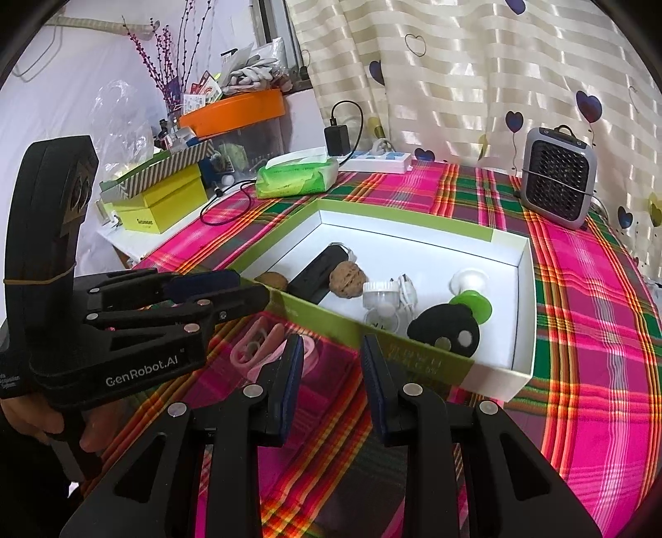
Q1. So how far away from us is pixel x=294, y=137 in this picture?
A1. 62.9 centimetres

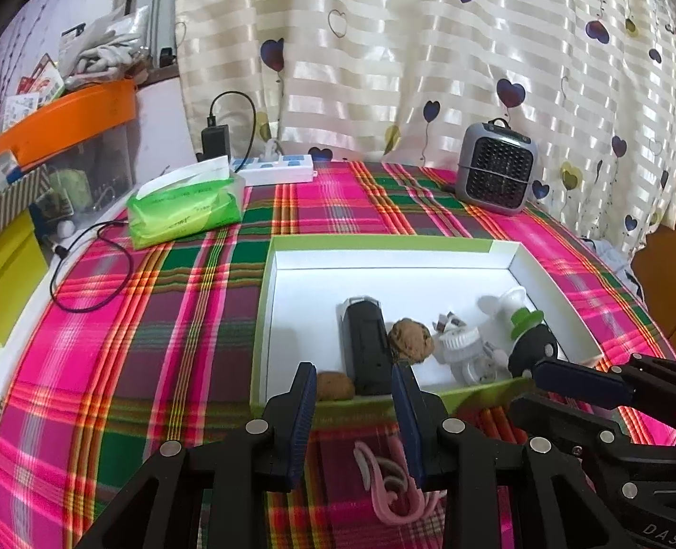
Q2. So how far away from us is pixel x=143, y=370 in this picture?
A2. 16.3 centimetres

